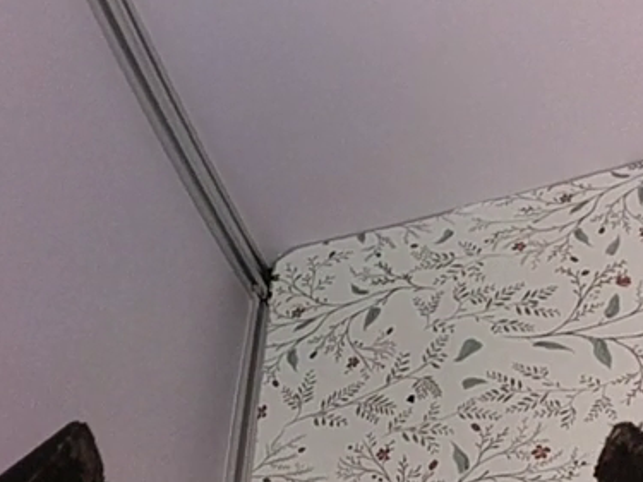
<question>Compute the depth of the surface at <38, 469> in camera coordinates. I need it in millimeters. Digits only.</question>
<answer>81</answer>
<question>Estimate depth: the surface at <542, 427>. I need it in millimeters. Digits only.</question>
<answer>466</answer>
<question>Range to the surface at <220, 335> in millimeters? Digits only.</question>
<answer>657</answer>
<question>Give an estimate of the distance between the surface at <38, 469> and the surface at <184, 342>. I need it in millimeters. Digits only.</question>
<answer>512</answer>
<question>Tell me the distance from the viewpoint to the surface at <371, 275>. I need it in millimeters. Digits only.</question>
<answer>675</answer>
